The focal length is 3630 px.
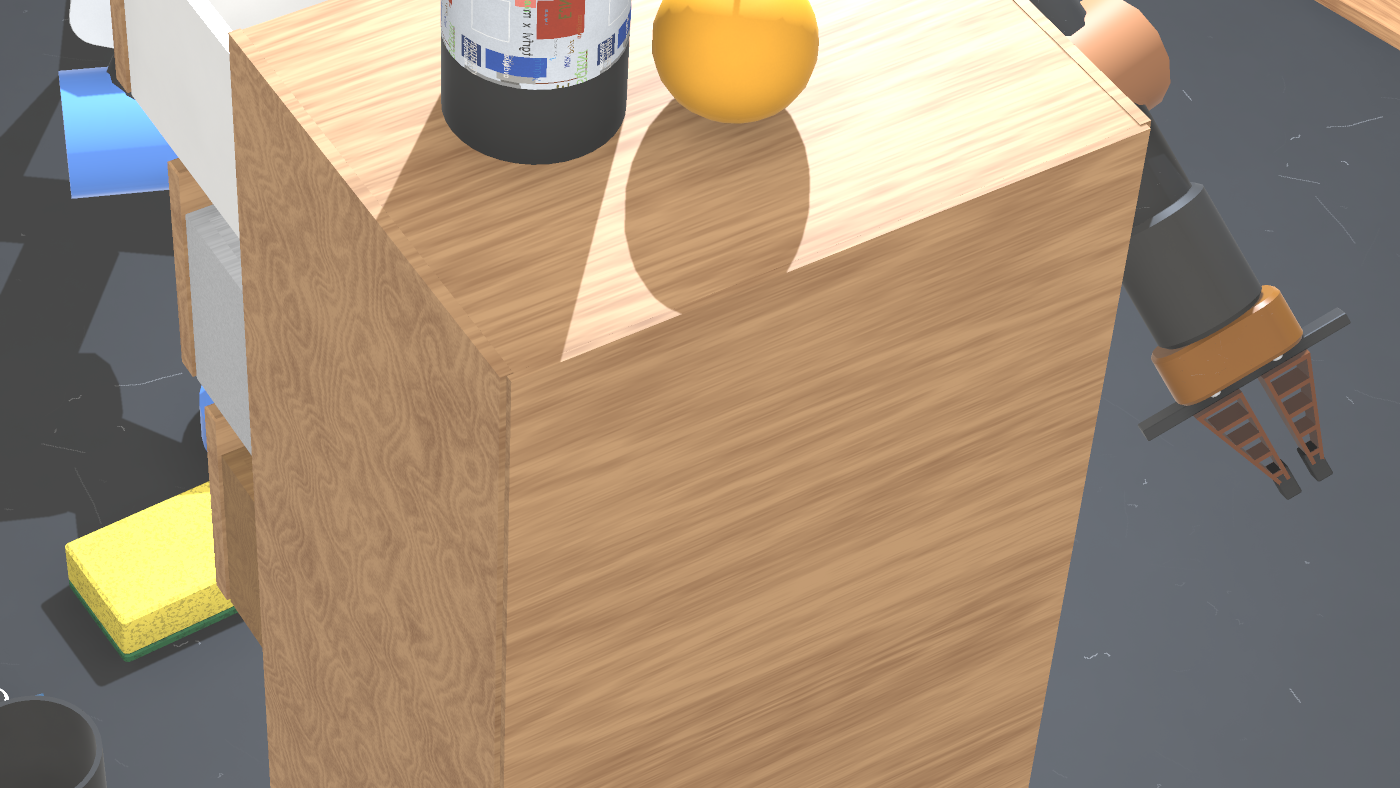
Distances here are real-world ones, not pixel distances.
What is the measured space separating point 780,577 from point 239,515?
1.118 feet

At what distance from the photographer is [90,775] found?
6.038 feet

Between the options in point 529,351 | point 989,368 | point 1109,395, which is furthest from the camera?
point 1109,395

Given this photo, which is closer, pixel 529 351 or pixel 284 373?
pixel 529 351

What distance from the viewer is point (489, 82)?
1.434 meters

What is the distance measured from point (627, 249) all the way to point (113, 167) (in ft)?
2.074

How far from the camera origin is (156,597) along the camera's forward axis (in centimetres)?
199.6

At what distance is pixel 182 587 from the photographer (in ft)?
6.567

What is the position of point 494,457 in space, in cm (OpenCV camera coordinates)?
(-8.0, 2.5, 141.1)

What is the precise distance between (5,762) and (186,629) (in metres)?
0.156

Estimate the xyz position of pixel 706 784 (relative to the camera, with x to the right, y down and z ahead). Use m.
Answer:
(0.003, 0.177, 1.640)

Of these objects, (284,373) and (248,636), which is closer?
(284,373)

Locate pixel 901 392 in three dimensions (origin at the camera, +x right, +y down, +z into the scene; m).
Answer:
(0.084, -0.001, 1.521)

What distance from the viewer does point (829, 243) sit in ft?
4.713

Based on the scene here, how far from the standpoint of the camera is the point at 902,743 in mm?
1712

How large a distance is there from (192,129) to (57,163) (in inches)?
26.91

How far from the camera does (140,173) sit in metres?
1.991

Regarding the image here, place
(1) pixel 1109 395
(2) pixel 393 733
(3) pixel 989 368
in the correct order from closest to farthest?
(3) pixel 989 368 < (2) pixel 393 733 < (1) pixel 1109 395

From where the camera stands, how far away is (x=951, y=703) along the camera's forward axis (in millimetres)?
1712

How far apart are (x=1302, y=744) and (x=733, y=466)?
0.632 metres

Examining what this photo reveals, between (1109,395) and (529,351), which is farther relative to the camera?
(1109,395)

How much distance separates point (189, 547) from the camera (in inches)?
79.62

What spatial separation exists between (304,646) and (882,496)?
0.321 m
